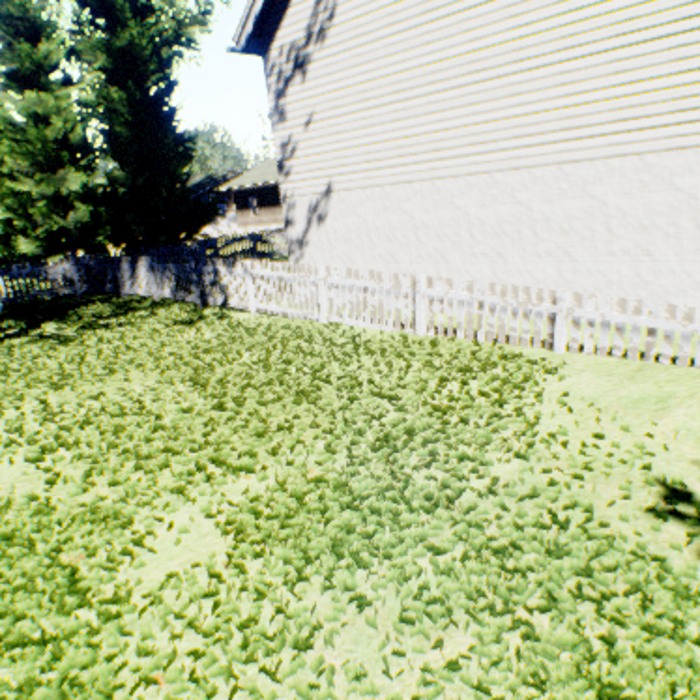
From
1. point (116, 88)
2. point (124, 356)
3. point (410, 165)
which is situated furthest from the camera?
point (116, 88)

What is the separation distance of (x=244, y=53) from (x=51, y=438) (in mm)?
10414

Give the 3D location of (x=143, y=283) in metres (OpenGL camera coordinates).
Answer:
(-6.47, 2.03, -18.87)

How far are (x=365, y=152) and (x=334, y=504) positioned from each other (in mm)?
9434

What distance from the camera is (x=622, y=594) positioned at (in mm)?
3758

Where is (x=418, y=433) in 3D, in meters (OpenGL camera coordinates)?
(0.70, -0.87, -6.11)

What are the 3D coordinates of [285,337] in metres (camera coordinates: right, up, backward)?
(-1.20, 0.20, -11.20)

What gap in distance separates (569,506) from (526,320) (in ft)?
15.4

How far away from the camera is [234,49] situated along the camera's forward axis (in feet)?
45.1

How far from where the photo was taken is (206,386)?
28.5ft

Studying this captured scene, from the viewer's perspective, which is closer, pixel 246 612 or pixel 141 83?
pixel 246 612

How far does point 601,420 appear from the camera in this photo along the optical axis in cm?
626

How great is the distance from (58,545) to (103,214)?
21.9 m

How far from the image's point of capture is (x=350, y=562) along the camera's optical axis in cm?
414

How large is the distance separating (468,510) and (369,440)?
1618 millimetres

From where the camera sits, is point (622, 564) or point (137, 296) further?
point (137, 296)

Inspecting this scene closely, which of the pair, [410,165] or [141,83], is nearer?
[410,165]

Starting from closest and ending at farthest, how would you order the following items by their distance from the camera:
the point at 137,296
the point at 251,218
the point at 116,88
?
the point at 137,296 < the point at 116,88 < the point at 251,218

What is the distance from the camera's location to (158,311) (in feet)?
52.8

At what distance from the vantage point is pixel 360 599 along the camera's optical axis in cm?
372

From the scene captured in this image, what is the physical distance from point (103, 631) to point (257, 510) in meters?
1.47

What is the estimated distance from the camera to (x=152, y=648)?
11.7 ft

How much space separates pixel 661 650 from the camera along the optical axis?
3.22m
